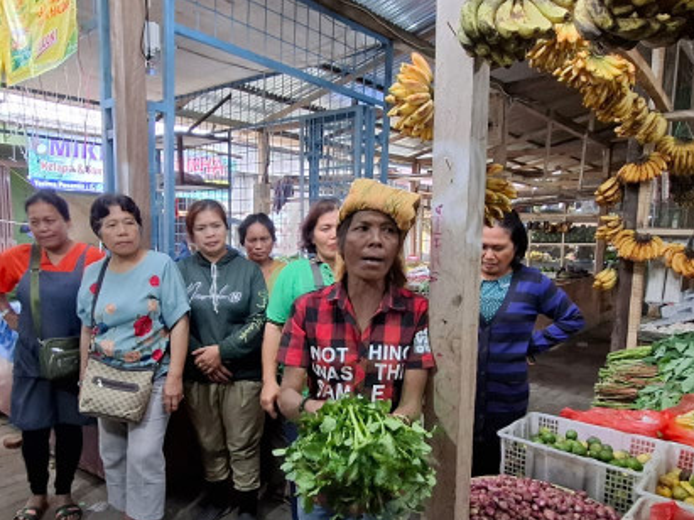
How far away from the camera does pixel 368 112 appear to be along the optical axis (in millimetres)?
5821

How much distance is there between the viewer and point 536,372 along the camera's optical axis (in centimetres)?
751

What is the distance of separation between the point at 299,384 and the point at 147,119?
8.63 ft

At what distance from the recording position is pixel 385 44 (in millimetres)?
5793

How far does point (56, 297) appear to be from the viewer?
2980 millimetres

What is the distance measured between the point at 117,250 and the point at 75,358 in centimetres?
77

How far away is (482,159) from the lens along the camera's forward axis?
1.77 m

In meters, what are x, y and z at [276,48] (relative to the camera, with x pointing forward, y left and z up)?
(5.62, 0.76, 2.15)

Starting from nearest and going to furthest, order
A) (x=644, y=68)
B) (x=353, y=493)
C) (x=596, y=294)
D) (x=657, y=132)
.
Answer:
(x=353, y=493), (x=644, y=68), (x=657, y=132), (x=596, y=294)

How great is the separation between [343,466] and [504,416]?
1.66 meters

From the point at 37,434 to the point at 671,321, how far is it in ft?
17.7

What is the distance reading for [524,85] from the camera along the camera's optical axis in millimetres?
6453

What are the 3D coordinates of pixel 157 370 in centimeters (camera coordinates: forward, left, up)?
(274, 103, -61)

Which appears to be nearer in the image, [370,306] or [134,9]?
[370,306]

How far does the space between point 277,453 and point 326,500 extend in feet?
0.77

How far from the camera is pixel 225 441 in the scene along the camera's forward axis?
10.4 feet

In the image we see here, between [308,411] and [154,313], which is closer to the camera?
[308,411]

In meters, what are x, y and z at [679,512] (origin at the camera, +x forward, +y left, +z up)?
(1.95, -1.24, -0.96)

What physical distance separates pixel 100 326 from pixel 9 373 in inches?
99.5

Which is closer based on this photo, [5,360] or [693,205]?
[5,360]

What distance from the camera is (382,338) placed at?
1.92 m

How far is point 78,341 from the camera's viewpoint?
2988mm

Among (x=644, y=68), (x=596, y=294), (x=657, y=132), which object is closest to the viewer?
(x=644, y=68)
